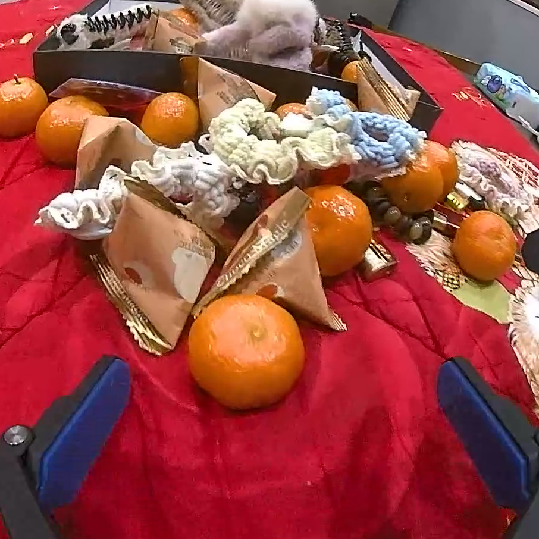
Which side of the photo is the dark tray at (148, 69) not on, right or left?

Right.

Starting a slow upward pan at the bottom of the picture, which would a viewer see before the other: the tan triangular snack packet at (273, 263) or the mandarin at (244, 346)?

The mandarin.

